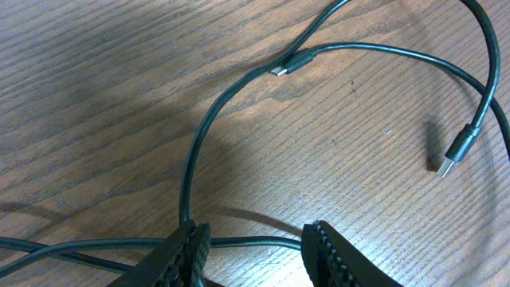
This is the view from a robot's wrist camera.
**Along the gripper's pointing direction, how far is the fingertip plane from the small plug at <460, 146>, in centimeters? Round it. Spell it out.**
Seven centimetres

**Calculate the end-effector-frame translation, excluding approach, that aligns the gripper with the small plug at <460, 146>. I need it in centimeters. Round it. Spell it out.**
Thirteen centimetres to the right, zero centimetres up

